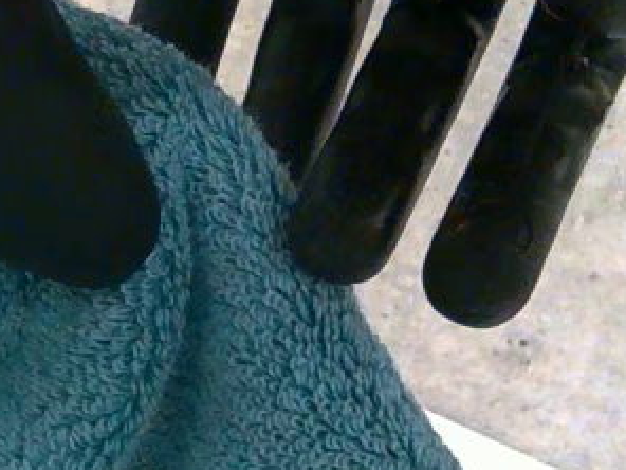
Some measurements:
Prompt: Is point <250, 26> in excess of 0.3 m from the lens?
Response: yes

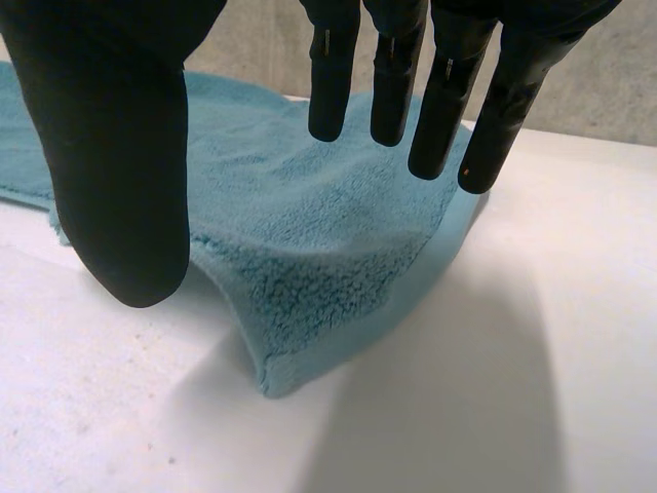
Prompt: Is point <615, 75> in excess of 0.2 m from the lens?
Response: yes

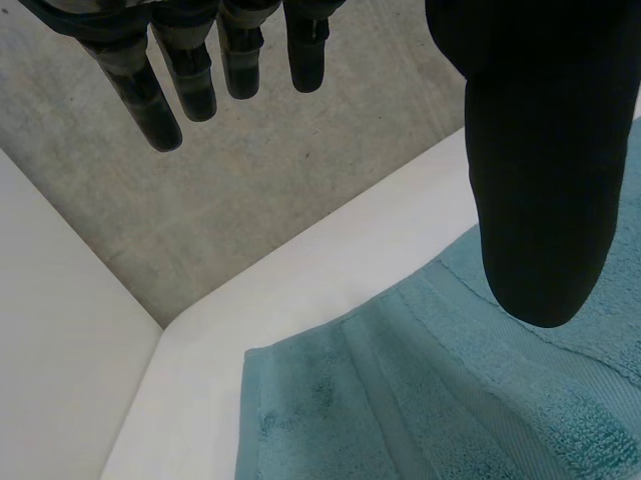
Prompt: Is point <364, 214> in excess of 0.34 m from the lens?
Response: yes

